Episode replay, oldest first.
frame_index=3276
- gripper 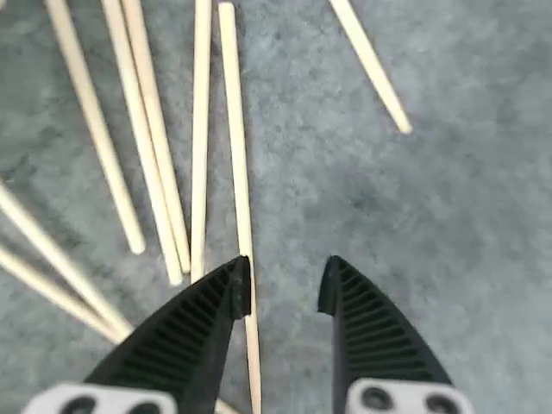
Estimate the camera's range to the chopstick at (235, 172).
~0.170 m
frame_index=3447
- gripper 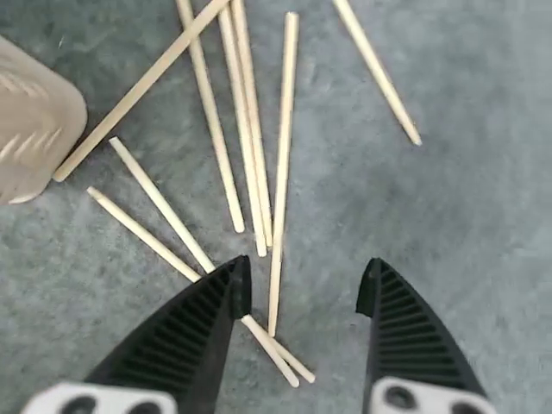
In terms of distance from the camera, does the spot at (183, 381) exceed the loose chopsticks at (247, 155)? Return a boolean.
False
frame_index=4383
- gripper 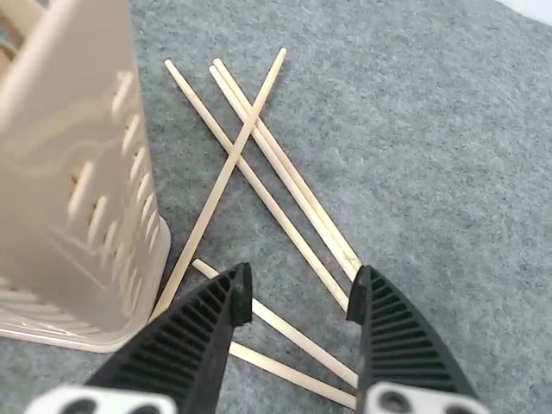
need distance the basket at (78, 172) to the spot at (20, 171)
~0.020 m
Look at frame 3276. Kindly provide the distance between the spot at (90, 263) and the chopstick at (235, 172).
~0.078 m
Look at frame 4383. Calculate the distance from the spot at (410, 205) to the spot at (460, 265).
~0.047 m
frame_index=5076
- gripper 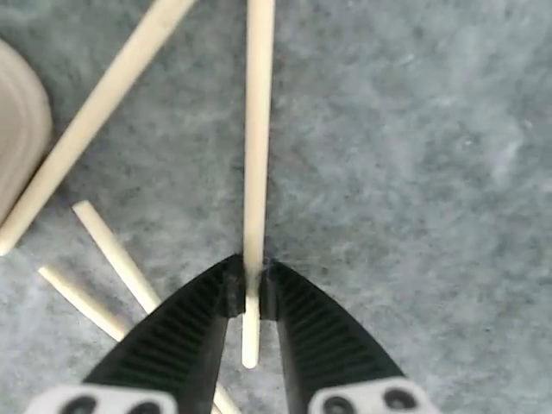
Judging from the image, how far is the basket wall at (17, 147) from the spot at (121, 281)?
~0.051 m
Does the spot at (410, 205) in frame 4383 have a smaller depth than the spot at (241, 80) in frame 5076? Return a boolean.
False
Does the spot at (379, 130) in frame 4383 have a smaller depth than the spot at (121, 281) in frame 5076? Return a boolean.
False
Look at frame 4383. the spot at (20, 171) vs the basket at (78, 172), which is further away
The basket at (78, 172)
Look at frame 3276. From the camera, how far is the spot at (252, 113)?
~0.172 m
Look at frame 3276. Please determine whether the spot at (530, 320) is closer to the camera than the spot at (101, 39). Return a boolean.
False
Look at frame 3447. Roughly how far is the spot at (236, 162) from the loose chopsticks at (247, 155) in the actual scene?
~0.008 m
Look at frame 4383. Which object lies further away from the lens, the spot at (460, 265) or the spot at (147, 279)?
The spot at (460, 265)
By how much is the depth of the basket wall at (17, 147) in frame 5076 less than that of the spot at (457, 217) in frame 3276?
0.095 m
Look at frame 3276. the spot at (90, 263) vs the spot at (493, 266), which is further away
The spot at (493, 266)
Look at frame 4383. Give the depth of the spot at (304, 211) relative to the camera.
~0.232 m
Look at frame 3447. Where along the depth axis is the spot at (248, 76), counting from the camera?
~0.230 m
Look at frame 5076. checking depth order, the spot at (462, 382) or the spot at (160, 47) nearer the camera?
The spot at (160, 47)
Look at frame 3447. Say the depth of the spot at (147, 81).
~0.217 m
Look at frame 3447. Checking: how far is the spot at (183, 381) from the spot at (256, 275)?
~0.162 m
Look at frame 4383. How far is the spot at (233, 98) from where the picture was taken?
~0.262 m
